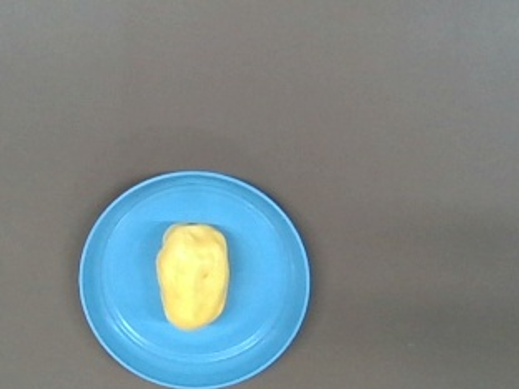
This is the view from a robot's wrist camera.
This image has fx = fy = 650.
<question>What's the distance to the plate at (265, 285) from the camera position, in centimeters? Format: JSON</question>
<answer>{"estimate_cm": 56.6}</answer>
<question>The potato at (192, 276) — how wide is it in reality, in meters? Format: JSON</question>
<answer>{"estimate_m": 0.058}</answer>
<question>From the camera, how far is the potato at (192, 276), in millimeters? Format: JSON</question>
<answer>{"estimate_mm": 517}</answer>
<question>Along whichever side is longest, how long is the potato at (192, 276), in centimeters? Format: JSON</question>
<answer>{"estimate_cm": 8.8}</answer>
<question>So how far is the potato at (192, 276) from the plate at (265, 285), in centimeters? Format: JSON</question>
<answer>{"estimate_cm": 8.0}</answer>
